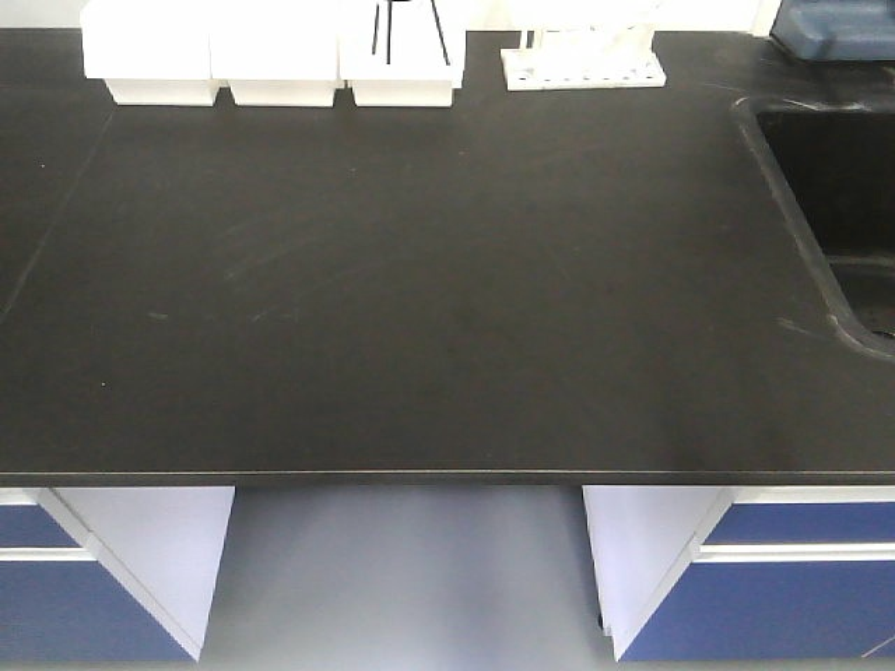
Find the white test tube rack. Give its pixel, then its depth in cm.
(567, 45), 94.1 cm
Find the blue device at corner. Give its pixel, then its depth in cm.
(808, 30), 97.1 cm
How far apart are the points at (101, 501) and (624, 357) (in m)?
0.596
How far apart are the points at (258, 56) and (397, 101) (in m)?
0.251
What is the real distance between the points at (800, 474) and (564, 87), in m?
0.607
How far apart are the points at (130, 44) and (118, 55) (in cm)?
4.6
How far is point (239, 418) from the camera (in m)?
0.609
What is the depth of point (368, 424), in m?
0.607
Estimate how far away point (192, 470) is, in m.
0.577
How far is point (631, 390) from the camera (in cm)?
62.7
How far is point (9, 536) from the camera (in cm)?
72.2
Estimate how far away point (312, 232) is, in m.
0.769
